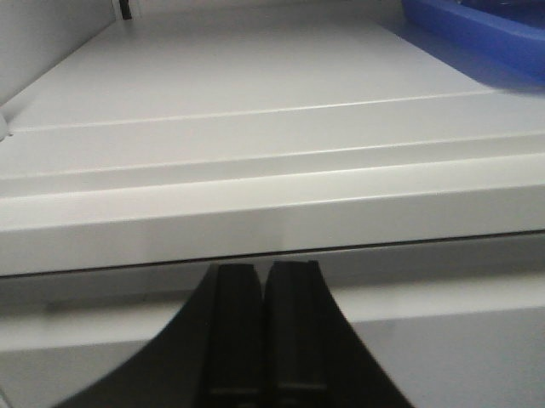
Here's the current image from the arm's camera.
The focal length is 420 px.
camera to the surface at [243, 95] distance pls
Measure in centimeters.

The camera is 25.3cm from the surface at [243, 95].

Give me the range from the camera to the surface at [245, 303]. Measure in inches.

Its depth is about 3.6in.

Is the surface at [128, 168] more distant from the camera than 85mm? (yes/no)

yes

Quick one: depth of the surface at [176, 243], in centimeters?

17.3cm from the camera.

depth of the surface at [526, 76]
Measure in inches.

About 9.5in.

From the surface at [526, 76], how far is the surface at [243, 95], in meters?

Looks like 0.163m.

